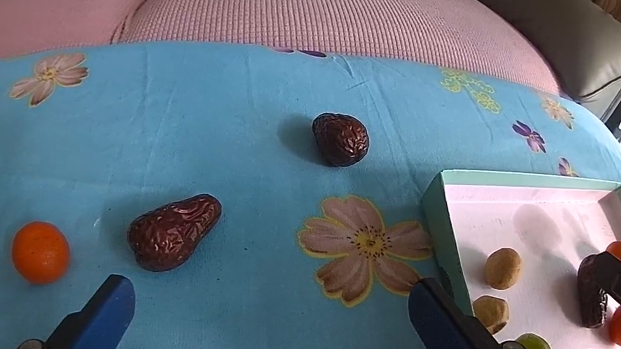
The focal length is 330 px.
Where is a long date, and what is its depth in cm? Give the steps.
Pixel: (173, 232)
Edge pixels: (166, 205), (189, 257)
Apparent size = sqrt((189 - 166)^2 + (257 - 205)^2) = 57 px
Real size: about 2.9 cm
Distance = focal length * real size / apparent size = 330 * 2.9 / 57 = 16.8 cm
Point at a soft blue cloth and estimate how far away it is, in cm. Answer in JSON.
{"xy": [210, 103], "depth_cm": 24.6}
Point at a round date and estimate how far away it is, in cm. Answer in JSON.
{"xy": [340, 139], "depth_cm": 20.6}
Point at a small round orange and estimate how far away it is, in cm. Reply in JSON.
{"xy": [40, 251], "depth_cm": 14.1}
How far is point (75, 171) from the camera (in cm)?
19.7
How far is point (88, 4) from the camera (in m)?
0.40
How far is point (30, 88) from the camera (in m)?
0.25
